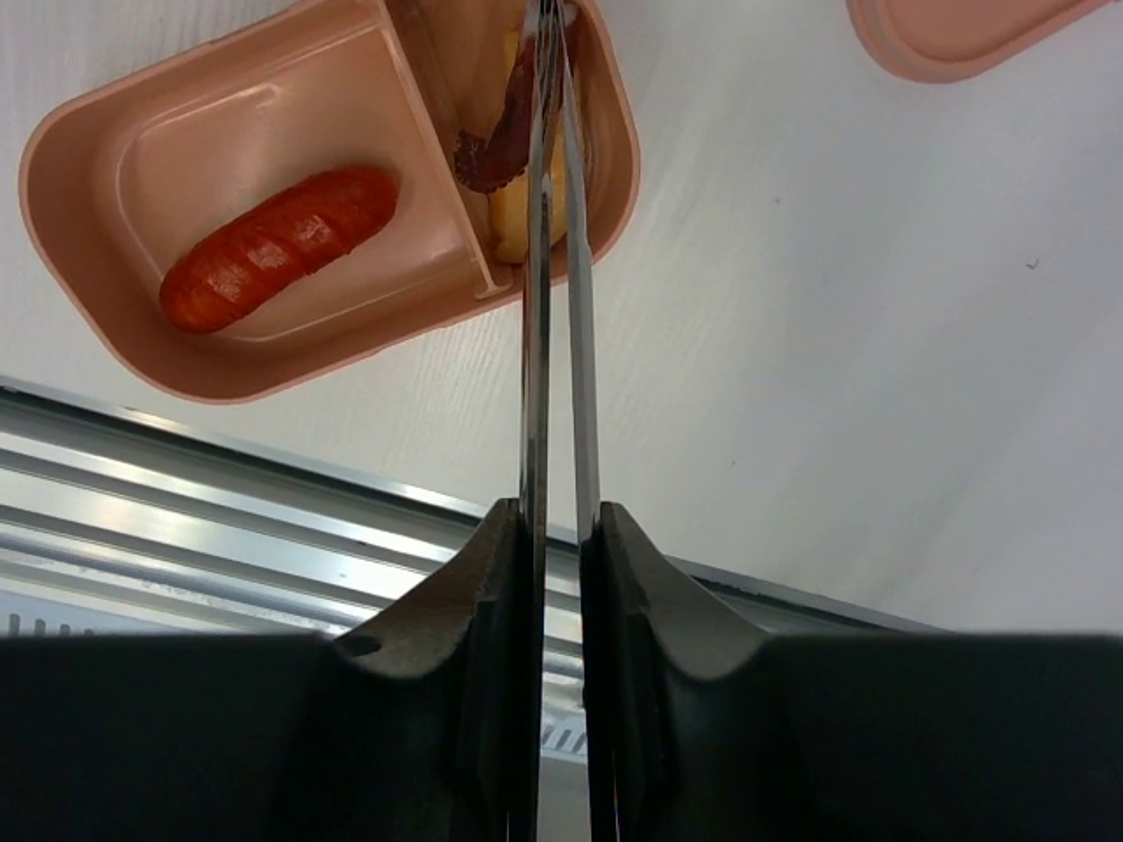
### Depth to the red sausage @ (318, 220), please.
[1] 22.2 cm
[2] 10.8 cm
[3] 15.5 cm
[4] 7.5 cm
1

